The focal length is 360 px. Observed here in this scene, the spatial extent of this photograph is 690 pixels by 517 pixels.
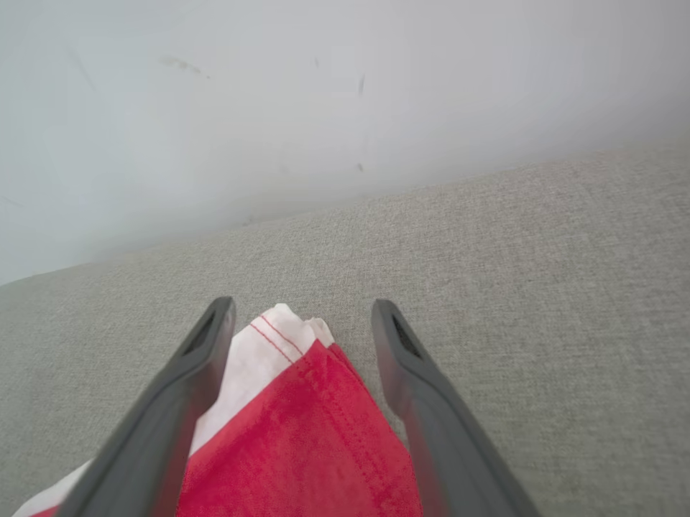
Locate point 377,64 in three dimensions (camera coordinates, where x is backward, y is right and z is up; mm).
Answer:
(-328, 30, 179)

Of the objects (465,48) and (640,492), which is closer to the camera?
(640,492)

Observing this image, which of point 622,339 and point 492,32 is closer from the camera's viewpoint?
point 622,339

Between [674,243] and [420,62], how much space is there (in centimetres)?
24.2

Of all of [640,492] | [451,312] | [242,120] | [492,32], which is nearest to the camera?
[640,492]

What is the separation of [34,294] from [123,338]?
0.22m

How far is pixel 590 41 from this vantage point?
292 mm

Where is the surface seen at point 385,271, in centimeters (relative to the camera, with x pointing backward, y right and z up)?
(-21.1, 2.3, -0.8)

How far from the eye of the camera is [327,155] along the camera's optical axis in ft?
1.37

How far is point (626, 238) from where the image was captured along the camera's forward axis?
17.8cm

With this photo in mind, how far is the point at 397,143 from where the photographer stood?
0.40 meters

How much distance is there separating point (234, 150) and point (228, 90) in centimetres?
7.6

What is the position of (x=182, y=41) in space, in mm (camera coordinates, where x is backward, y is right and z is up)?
(-320, -156, 210)

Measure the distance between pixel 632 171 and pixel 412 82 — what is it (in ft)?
0.66

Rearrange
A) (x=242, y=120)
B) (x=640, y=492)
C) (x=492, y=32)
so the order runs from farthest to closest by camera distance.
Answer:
(x=242, y=120), (x=492, y=32), (x=640, y=492)

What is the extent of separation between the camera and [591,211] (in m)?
0.19

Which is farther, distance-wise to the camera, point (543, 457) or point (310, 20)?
point (310, 20)

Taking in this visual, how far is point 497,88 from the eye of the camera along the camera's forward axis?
1.095 feet

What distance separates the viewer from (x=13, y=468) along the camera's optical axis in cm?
21.2

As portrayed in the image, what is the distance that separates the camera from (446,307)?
182 mm

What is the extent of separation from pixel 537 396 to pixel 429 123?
0.30m

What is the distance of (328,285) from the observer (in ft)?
0.72

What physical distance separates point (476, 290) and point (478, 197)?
7.0cm
